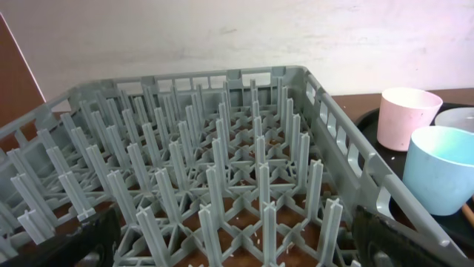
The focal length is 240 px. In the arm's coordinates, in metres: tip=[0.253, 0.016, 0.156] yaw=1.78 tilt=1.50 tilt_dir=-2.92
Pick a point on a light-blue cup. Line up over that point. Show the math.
Light-blue cup: pixel (438, 173)
Where the gripper would land: below the picture
Offset right in the picture ≈ 0.201 m
Offset up in the picture ≈ 0.128 m
Picture right, in the arm's axes = (cos(yaw), sin(yaw)) = (cos(1.78), sin(1.78)) = (-0.208, 0.978)
Picture up, in the arm's axes = (-sin(yaw), cos(yaw)) = (-0.978, -0.208)
Move = offset right × picture right + offset up × picture up = 0.201 × (-0.208, 0.978) + 0.128 × (-0.978, -0.208) = (-0.167, 0.170) m
Target = tip + move = (0.253, 0.016) + (-0.167, 0.170) = (0.086, 0.186) m
Length of the move = √((-0.167)² + 0.170²) = 0.238 m
Lined up to begin with (within 0.02 m)? 0.238 ≥ 0.02, so no
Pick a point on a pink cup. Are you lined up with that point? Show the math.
Pink cup: pixel (398, 123)
Where the gripper would land: below the picture
Offset right in the picture ≈ 0.234 m
Offset up in the picture ≈ 0.254 m
Picture right, in the arm's axes = (cos(yaw), sin(yaw)) = (cos(1.78), sin(1.78)) = (-0.208, 0.978)
Picture up, in the arm's axes = (-sin(yaw), cos(yaw)) = (-0.978, -0.208)
Move = offset right × picture right + offset up × picture up = 0.234 × (-0.208, 0.978) + 0.254 × (-0.978, -0.208) = (-0.297, 0.176) m
Target = tip + move = (0.253, 0.016) + (-0.297, 0.176) = (-0.044, 0.192) m
Length of the move = √((-0.297)² + 0.176²) = 0.345 m
Lined up (within 0.02 m)? 0.345 ≥ 0.02, so no
